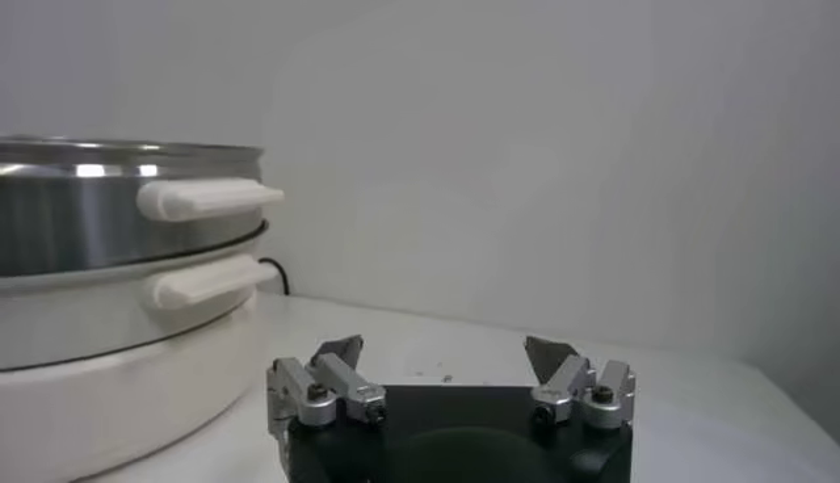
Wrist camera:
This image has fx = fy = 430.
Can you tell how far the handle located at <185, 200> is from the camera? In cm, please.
approx. 25 cm

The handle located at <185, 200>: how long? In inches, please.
approx. 4 in

